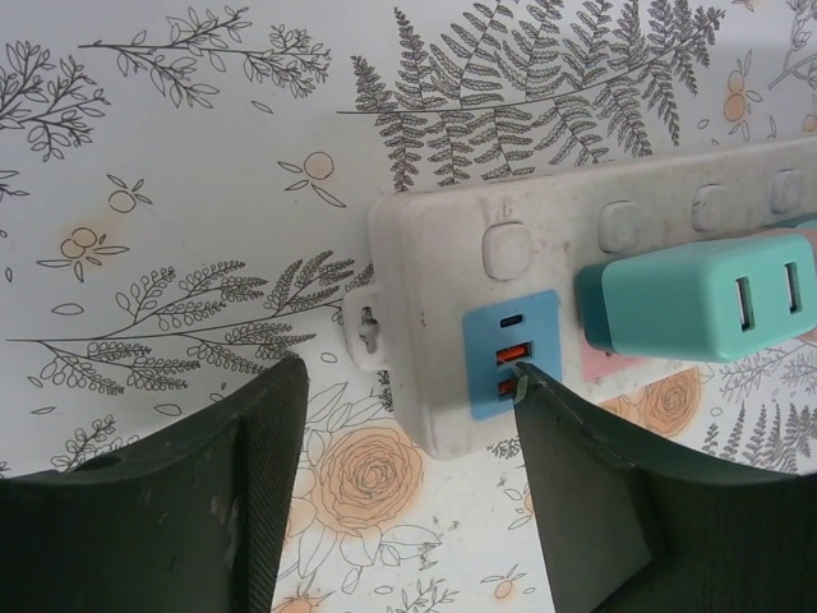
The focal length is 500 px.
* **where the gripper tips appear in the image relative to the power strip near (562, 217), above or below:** Below.
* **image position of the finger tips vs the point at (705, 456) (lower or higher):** Higher.
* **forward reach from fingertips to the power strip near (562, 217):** 0.033 meters.
